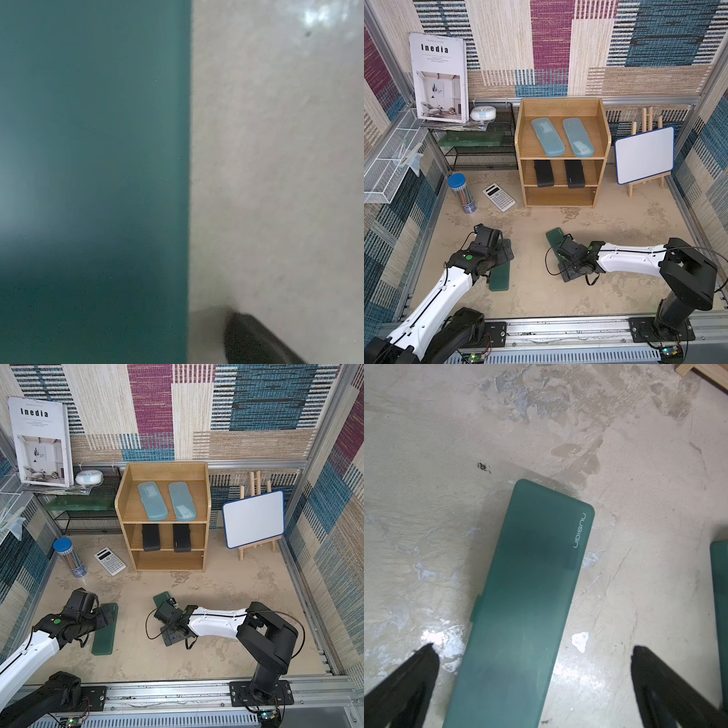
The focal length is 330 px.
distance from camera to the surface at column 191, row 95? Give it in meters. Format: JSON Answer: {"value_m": 0.092}
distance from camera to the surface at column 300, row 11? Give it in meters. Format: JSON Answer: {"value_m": 0.095}
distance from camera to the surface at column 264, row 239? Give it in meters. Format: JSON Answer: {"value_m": 0.108}
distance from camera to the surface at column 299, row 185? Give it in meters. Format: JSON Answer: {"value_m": 0.107}
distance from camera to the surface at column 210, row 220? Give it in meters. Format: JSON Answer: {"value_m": 0.102}
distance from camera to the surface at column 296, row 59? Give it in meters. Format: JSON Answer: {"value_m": 0.098}
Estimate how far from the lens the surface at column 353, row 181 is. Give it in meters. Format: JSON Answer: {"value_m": 0.111}
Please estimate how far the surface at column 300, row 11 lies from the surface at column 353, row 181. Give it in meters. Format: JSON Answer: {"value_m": 0.046}
